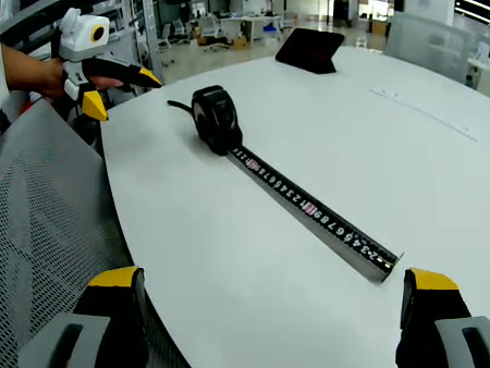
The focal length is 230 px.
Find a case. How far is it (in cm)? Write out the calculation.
Position in the image: (215, 118)
Edges: (205, 87), (227, 152)
Apparent size = sqrt((227 - 205)^2 + (152 - 87)^2) = 69 px
Actual size ≈ 9.3 cm
Distance = focal length * actual size / apparent size = 230 * 9.3 / 69 = 31.0 cm
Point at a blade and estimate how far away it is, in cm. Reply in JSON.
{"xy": [308, 207], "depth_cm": 22.8}
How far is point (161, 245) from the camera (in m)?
0.20
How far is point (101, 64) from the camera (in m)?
0.27
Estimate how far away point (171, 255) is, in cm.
19.1
